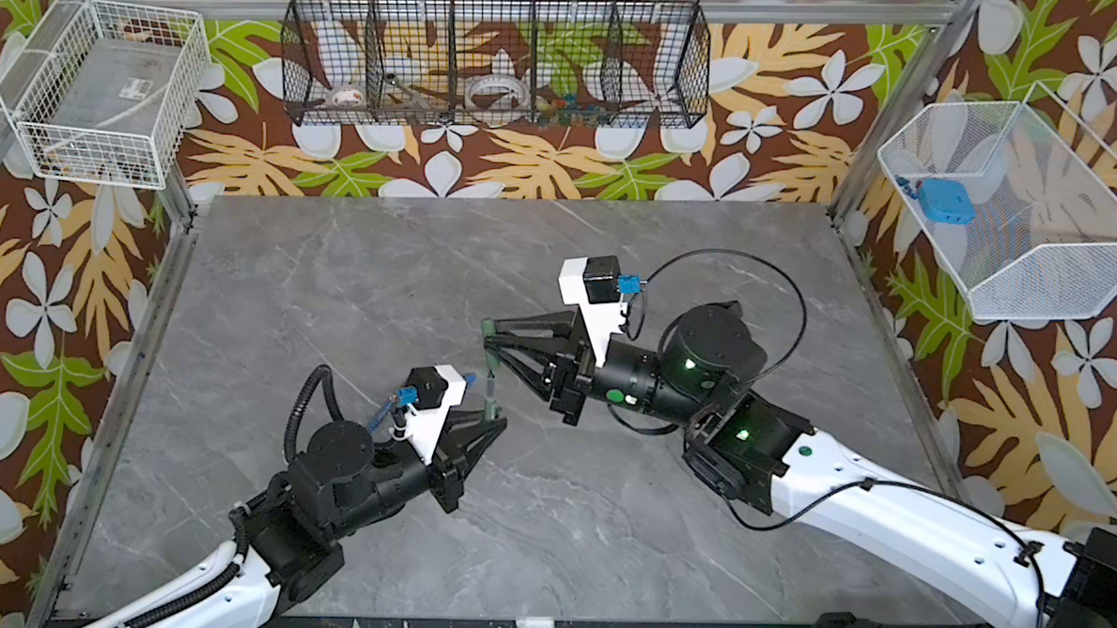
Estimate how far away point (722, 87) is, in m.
1.074
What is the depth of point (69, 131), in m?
0.768
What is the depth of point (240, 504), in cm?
63.7
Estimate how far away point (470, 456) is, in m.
0.717
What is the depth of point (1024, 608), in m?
0.424
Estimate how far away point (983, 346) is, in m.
0.912
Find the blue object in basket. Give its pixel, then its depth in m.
(943, 198), 0.873 m
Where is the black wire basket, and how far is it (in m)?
(376, 51), 0.991 m
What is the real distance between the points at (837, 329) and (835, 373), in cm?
9.1
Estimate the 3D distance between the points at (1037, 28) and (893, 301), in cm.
45.1
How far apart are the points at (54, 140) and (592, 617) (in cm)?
83.2
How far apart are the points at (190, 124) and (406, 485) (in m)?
0.781
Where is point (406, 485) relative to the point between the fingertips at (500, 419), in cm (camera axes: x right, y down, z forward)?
-9.2, 4.7, -7.9
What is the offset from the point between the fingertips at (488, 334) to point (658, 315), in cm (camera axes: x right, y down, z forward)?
13.9, -2.2, -7.4
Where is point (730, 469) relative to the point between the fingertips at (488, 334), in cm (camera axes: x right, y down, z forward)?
19.4, 10.3, -8.6
